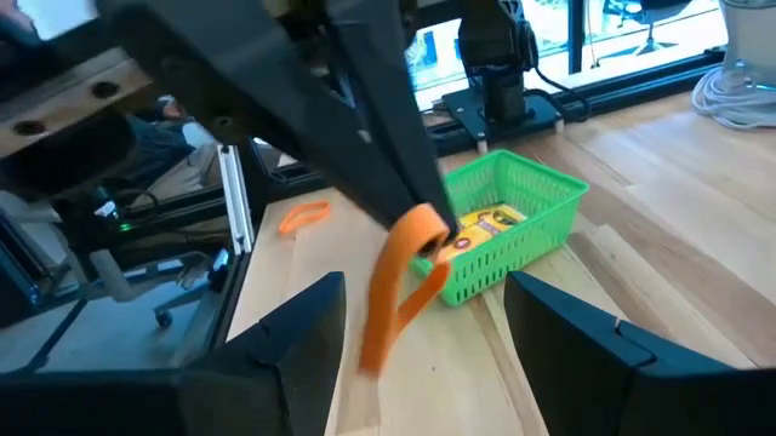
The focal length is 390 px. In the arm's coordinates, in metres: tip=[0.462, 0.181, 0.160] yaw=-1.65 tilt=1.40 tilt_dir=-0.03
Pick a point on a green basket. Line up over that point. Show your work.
Green basket: pixel (502, 179)
Spot straight below the gripper: (434, 283)
Error right in the picture ≈ 0.066 m
Error up in the picture ≈ 0.281 m
Picture right, in the arm's axes = (cos(yaw), sin(yaw)) = (cos(-1.65), sin(-1.65)) = (-0.079, -0.997)
Picture up, in the arm's axes = (-sin(yaw), cos(yaw)) = (0.997, -0.079)
Move = error right × picture right + error up × picture up = 0.066 × (-0.079, -0.997) + 0.281 × (0.997, -0.079) = (0.275, -0.088) m
Target = tip + move = (0.462, 0.181) + (0.275, -0.088) = (0.737, 0.093) m
Length of the move = √(0.275² + (-0.088)²) = 0.289 m
Already lined up (within 0.02 m)? 0.289 ≥ 0.02, so no
